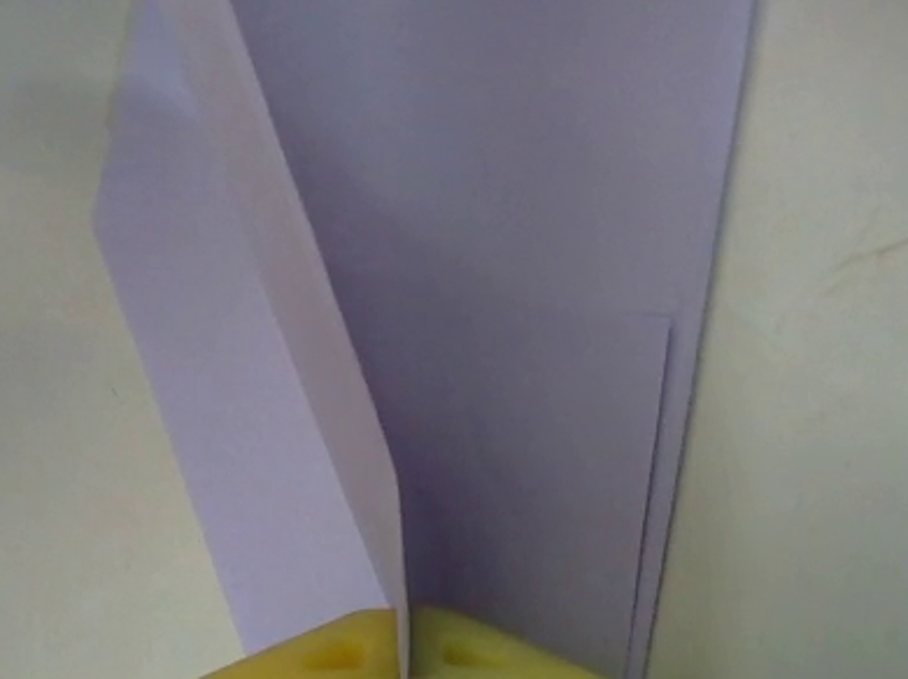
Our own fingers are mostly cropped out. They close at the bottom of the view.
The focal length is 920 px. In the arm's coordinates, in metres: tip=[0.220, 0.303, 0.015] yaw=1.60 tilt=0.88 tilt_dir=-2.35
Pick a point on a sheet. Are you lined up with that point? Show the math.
Sheet: pixel (536, 122)
Going straight down, the gripper lands at: (440, 647)
Error right in the picture ≈ 0.014 m
Error up in the picture ≈ 0.056 m
Picture right, in the arm's axes = (cos(yaw), sin(yaw)) = (cos(1.60), sin(1.60)) = (-0.029, 1.000)
Picture up, in the arm's axes = (-sin(yaw), cos(yaw)) = (-1.000, -0.029)
Move = error right · picture right + error up · picture up = 0.014 · (-0.029, 1.000) + 0.056 · (-1.000, -0.029) = (-0.056, 0.012) m
New position = tip + move = (0.220, 0.303) + (-0.056, 0.012) = (0.164, 0.315) m
Length of the move = √((-0.056)² + 0.012²) = 0.057 m
Lined up (within 0.02 m)? 0.057 ≥ 0.02, so no
